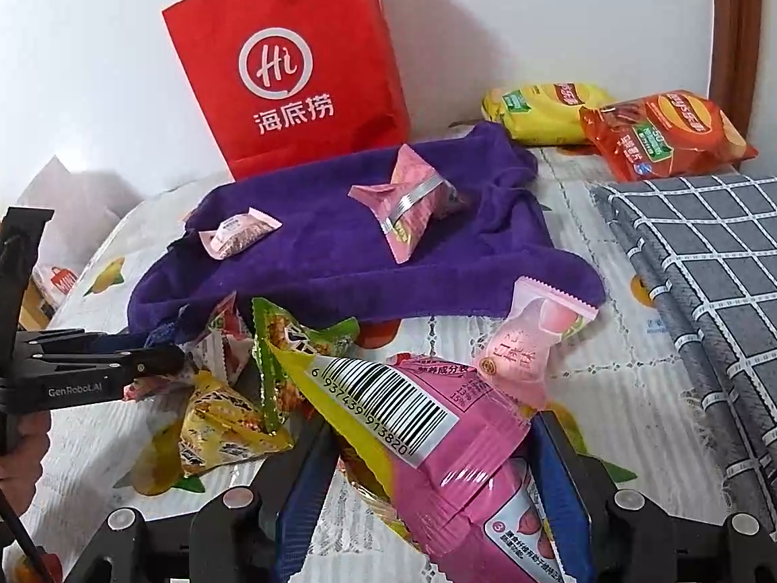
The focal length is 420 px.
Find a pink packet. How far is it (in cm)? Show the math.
Pixel: (416, 192)
Opposite edges: (380, 223), (439, 174)
Span in pixels = √((439 − 380)² + (223 − 174)²) = 77 px
Physical span ≈ 6.0 cm
Distance = focal length × physical span / span in pixels = 420 × 6.0 / 77 = 32.7 cm
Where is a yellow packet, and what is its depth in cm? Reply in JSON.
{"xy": [535, 113], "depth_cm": 41.4}
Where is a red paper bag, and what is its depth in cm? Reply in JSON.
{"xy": [285, 50], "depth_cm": 35.1}
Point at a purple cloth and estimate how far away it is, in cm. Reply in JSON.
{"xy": [326, 265], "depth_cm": 33.7}
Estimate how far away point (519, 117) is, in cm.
41.3
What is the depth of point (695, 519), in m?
0.16
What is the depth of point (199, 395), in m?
0.20
